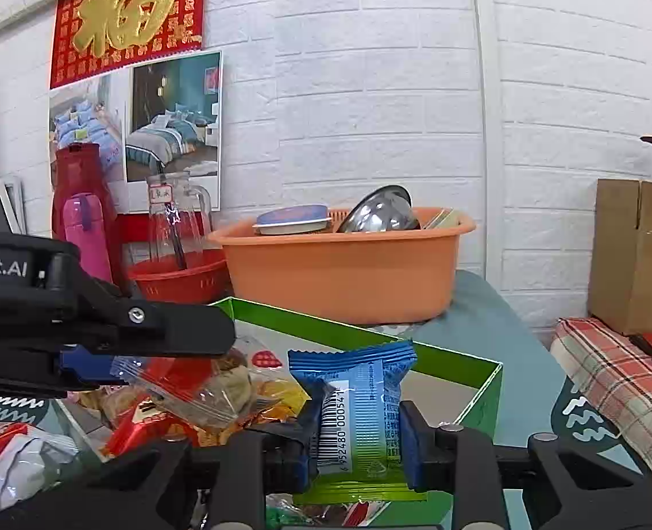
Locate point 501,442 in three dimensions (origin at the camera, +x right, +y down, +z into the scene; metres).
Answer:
(0.126, 0.127, 0.272)

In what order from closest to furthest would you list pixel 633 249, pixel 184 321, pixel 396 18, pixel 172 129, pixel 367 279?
pixel 184 321 < pixel 367 279 < pixel 633 249 < pixel 396 18 < pixel 172 129

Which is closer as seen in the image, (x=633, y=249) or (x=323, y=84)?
(x=633, y=249)

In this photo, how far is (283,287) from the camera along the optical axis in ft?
1.64

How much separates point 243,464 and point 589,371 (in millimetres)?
611

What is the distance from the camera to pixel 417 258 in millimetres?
469

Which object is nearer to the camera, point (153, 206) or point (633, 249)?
point (633, 249)

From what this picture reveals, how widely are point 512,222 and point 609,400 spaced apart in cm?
35.2

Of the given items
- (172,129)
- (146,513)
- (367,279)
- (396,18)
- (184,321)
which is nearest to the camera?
(146,513)

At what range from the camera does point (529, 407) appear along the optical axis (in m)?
0.31

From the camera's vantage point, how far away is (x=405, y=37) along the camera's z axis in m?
0.64

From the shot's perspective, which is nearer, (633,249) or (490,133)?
(633,249)

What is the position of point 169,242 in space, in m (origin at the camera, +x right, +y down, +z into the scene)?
(-0.267, -0.042, 0.697)

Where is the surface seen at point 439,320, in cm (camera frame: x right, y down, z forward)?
(14.0, 6.8, 51.4)

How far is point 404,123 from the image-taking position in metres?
0.68

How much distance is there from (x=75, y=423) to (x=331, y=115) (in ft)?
2.00

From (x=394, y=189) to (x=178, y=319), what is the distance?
0.41m

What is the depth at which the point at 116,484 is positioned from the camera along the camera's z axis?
0.07m

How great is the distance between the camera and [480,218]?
27.63 inches

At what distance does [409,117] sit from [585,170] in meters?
0.33

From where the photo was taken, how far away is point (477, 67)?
2.105ft

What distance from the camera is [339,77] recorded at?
2.214 ft

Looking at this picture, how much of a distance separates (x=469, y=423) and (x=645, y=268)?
538 mm
